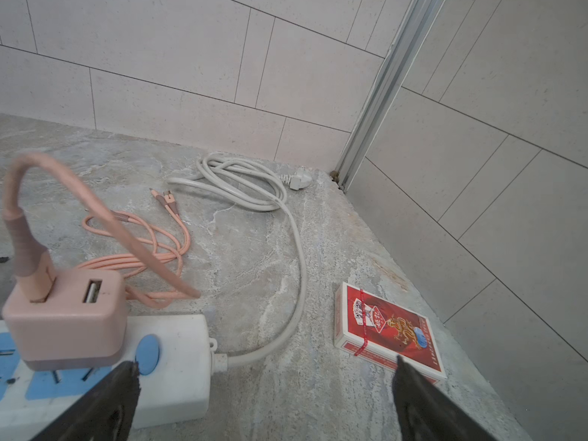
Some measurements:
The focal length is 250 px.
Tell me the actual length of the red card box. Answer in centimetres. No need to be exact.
9 cm
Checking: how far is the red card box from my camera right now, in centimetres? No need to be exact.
23 cm
